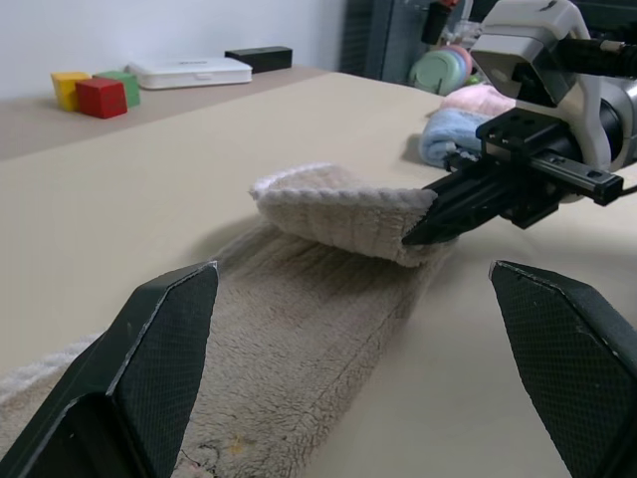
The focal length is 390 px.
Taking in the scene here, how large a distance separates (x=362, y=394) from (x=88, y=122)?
18.38 inches

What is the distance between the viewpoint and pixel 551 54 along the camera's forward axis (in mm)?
175

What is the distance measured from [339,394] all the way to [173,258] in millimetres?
142

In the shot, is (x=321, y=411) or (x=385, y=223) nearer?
(x=321, y=411)

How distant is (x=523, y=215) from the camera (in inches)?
8.99

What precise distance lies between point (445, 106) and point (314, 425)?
1.863 feet

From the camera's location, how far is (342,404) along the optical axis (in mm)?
174

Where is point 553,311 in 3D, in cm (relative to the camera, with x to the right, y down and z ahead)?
(4.6, 1.3, 7.5)

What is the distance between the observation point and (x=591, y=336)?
0.213 ft

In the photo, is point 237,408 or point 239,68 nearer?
point 237,408

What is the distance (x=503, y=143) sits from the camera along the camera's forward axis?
212mm

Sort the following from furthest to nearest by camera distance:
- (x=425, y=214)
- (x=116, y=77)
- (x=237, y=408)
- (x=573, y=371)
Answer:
1. (x=116, y=77)
2. (x=425, y=214)
3. (x=237, y=408)
4. (x=573, y=371)

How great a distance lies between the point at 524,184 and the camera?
0.216 meters

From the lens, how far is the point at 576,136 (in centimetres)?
20.7

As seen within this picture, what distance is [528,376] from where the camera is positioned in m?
0.085

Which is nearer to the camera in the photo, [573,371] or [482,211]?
[573,371]

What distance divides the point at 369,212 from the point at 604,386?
0.153 m

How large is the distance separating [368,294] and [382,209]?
0.185ft

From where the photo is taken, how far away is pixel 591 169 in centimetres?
18.6

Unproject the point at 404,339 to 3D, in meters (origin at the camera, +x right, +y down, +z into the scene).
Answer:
(0.047, 0.053, 0.213)

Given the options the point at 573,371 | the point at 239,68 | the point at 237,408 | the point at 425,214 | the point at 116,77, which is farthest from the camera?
the point at 239,68

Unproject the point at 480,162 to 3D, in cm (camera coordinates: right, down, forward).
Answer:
(9.7, -4.8, 23.6)

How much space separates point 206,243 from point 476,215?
0.573ft
